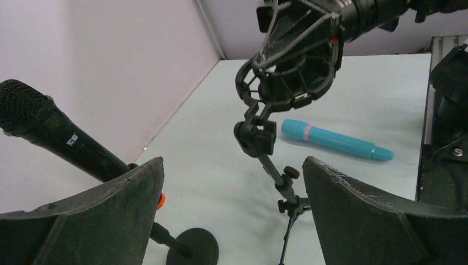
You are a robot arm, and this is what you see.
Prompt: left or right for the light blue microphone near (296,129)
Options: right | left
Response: right

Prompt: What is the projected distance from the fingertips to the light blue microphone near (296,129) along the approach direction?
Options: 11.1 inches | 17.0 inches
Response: 11.1 inches

